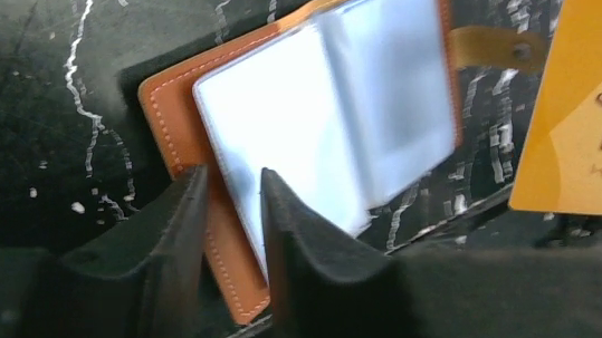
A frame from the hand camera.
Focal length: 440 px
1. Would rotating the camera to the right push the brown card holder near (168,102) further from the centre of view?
yes
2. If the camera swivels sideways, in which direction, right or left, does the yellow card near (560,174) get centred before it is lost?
right
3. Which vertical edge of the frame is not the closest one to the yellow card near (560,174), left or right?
left
